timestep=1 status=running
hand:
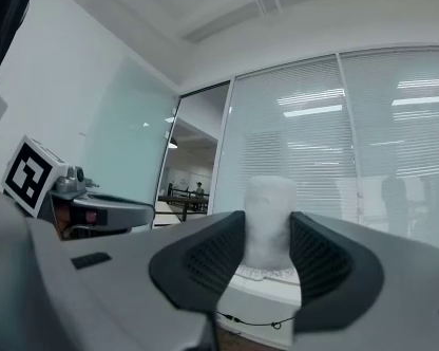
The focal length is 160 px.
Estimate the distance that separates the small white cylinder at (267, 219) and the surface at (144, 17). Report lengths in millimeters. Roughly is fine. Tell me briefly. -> About 2842 mm.
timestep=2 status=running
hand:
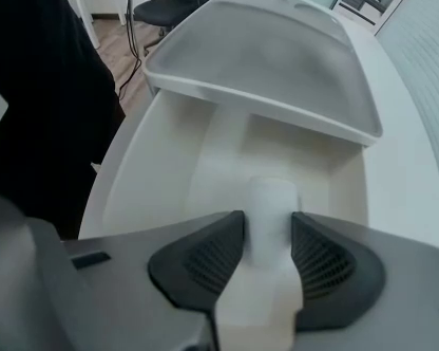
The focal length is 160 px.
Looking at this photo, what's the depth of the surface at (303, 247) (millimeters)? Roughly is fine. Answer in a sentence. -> I'd estimate 98 mm.
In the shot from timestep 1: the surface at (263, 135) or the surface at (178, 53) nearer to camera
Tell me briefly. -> Going with the surface at (263, 135).
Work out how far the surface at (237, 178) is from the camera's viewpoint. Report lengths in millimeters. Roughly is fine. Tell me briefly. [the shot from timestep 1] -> Somewhere near 1232 mm.
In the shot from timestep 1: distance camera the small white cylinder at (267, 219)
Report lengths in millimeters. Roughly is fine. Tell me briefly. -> 113 mm or so.
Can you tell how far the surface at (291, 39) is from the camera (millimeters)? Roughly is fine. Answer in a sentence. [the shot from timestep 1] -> The surface at (291, 39) sits about 1093 mm away.
